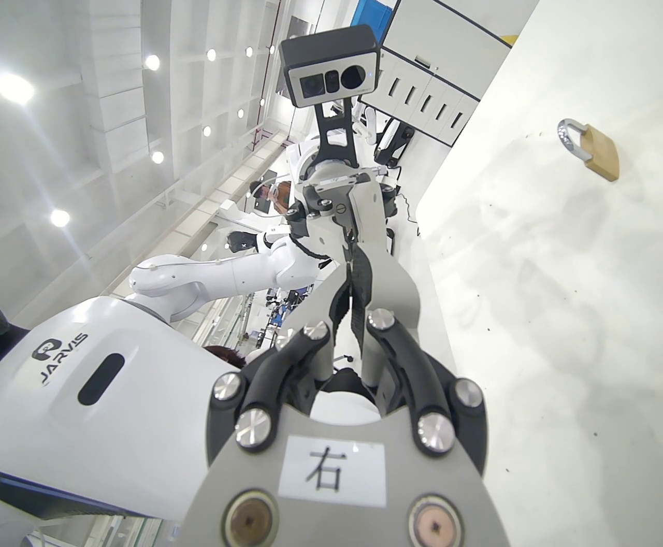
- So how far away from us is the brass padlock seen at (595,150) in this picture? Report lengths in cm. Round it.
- About 20 cm.
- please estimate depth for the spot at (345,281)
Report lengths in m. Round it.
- I'd estimate 0.11 m.
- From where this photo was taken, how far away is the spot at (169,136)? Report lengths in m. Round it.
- It's roughly 3.89 m from the lens.
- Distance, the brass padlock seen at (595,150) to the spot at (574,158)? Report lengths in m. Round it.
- They're about 0.06 m apart.
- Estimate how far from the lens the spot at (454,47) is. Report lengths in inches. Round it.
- Approximately 68 in.
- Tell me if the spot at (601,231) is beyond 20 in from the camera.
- No.
